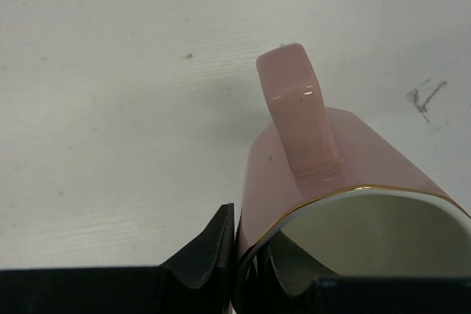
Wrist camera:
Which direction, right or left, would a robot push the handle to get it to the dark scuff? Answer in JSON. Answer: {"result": "right"}
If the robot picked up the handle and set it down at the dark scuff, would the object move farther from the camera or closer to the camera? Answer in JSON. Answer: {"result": "farther"}
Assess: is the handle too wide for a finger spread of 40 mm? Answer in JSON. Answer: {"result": false}
